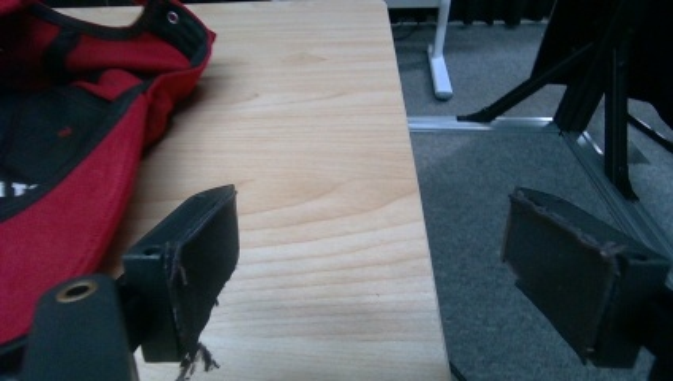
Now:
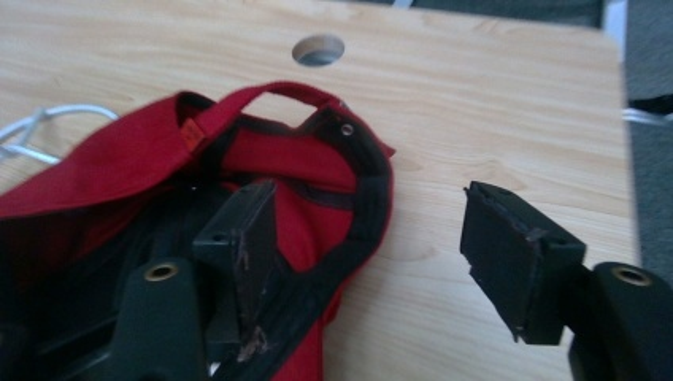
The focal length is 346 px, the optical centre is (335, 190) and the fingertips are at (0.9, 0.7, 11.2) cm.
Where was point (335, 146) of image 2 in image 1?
[167, 39]
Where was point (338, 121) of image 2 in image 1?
[164, 7]
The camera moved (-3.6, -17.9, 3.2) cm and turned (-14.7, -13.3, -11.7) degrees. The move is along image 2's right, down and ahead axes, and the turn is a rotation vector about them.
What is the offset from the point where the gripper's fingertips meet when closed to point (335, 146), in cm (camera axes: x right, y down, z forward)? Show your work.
In image 1: (167, 39)
Lens distortion: small
Corrected for the turn = (167, 39) rotated by (14.7, 13.3, 11.7) degrees = (283, -93)
Shift in y = -93 - 146 = -239 px
Pixels from centre = -93 - 190 = -283 px
Depth = (focal length * move down - pixels from centre * move ahead) / shift = (346 * (-17.9) - (-283) * 3.2) / (-239) = (-6193.4 - (-905.6)) / (-239) = -5287.8 / (-239) = 22.1 cm
Right of the camera = (x - centre x) * depth / focal length = (335 - 335) * 22.1 / 346 = 0.0 cm
Down from the camera = (y - centre y) * depth / focal length = (146 - 190) * 22.1 / 346 = -2.8 cm
From the fingertips = (right, down, depth) - fingertips = (0.0, -2.8, 22.1) - (0.9, 0.7, 11.2) = (-0.9, -3.5, 10.9) cm
Between the fingers? no
